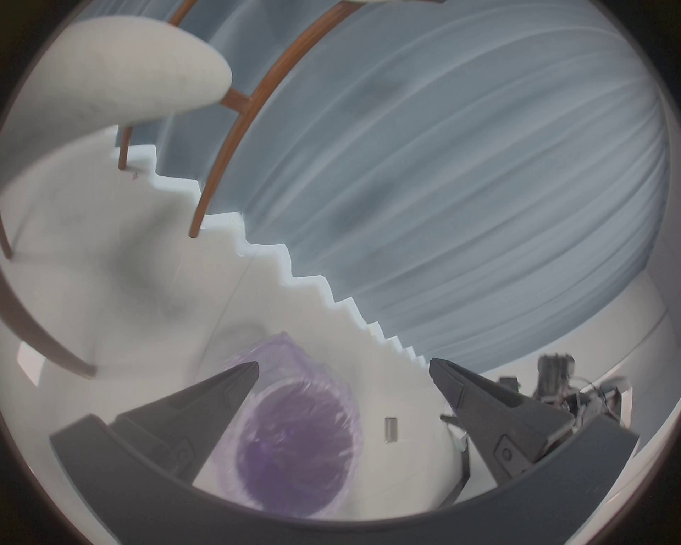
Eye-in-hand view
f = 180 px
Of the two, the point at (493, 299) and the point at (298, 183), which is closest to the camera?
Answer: the point at (298, 183)
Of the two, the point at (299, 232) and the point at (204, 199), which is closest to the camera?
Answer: the point at (204, 199)
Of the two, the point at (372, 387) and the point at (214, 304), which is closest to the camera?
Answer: the point at (214, 304)
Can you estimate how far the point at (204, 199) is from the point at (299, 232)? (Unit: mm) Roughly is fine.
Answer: 321 mm
